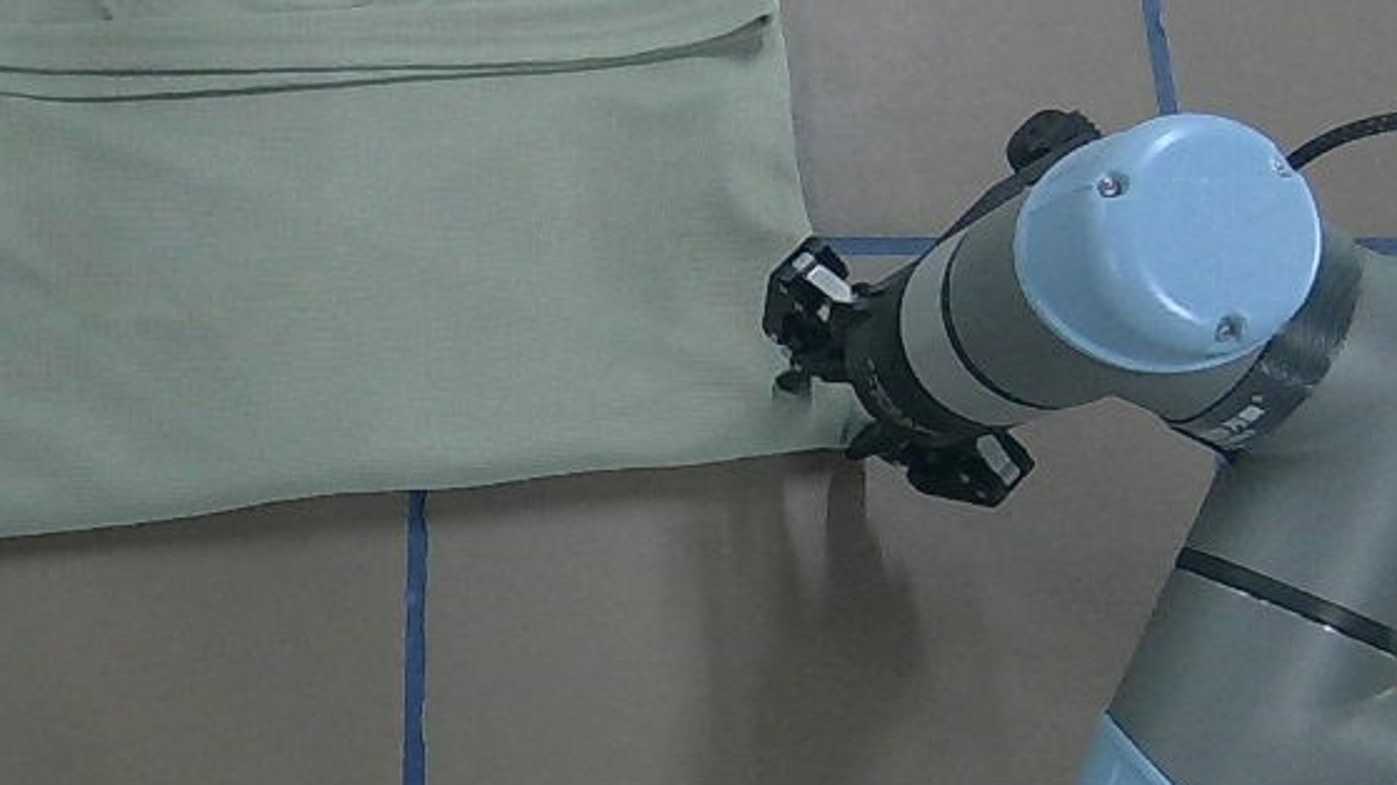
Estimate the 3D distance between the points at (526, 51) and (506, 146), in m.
0.060
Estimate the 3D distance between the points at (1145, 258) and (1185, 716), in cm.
15.3
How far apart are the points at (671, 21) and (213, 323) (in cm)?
29.4
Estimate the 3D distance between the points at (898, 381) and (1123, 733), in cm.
16.0
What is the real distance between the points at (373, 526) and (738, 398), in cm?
18.6
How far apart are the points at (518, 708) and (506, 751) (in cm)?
2.4
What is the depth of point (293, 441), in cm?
83.3
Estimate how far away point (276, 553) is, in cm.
84.1
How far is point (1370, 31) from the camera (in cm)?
94.5
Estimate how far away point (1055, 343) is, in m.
0.558
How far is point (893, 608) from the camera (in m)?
0.832
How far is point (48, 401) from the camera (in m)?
0.842
